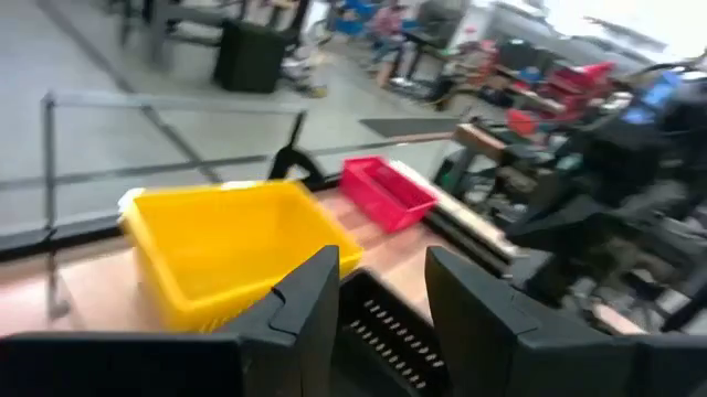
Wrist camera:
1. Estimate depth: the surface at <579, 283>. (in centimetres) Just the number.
53.2
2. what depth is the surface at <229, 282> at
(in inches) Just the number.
12.1
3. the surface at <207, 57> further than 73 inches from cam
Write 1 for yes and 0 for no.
1
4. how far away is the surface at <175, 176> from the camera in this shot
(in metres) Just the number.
1.777
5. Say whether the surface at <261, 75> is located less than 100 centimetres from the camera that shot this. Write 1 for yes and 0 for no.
0
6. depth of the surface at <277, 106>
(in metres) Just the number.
3.066
